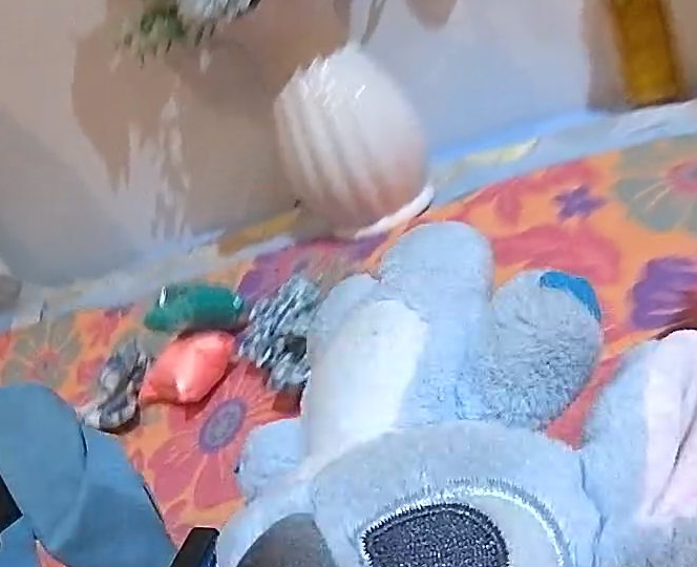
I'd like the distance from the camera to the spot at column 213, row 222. 58 centimetres
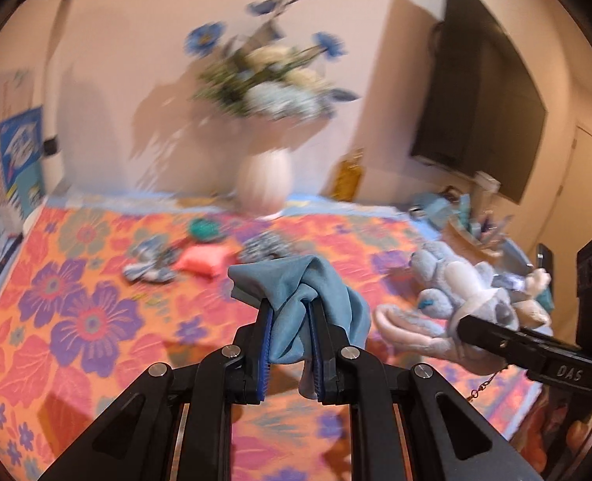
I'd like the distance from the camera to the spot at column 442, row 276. 16 centimetres
